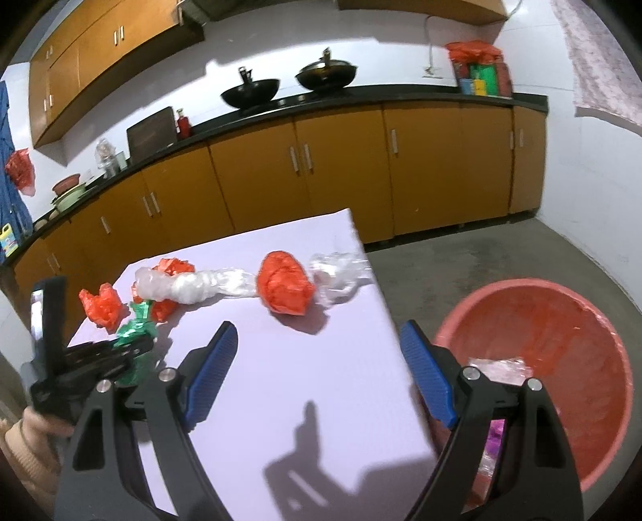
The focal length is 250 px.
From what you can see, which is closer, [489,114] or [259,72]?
[489,114]

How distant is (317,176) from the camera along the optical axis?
1.011m

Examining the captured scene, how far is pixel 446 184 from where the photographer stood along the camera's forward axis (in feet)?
3.459

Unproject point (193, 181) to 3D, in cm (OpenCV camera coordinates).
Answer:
(-56.8, -36.0, 96.3)

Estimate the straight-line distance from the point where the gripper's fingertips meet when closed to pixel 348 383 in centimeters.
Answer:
9.1

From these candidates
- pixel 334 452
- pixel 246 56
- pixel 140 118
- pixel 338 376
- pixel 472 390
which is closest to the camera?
pixel 472 390

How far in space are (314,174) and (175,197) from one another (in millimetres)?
660

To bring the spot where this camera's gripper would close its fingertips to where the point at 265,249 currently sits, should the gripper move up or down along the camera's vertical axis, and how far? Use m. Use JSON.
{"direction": "up", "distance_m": 0.058}

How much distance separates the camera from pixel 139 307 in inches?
10.22

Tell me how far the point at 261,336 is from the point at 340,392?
11.2 centimetres

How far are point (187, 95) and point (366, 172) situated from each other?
127.3cm

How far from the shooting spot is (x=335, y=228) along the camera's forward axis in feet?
1.366

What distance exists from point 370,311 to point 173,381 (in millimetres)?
207

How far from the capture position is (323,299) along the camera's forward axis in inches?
11.23

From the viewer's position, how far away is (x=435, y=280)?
38.79 inches

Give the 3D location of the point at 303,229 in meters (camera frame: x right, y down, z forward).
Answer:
(-0.029, -0.059, 0.448)

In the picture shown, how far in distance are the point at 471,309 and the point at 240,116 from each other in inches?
52.42

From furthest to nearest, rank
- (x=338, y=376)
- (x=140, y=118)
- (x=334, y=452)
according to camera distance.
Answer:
(x=140, y=118) → (x=338, y=376) → (x=334, y=452)

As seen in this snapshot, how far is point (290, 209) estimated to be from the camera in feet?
3.551

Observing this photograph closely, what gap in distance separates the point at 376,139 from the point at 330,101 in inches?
9.91

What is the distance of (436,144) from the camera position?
0.948 metres

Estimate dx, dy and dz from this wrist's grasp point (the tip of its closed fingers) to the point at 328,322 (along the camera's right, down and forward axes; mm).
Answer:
(8, 28, 125)

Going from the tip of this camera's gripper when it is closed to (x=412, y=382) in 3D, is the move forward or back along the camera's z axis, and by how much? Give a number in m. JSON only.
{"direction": "forward", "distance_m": 0.039}

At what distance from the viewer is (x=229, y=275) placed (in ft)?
1.067

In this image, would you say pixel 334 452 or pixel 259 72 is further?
pixel 259 72

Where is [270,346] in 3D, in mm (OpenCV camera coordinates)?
(-51, 88, 244)

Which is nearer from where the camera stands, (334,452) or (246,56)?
(334,452)
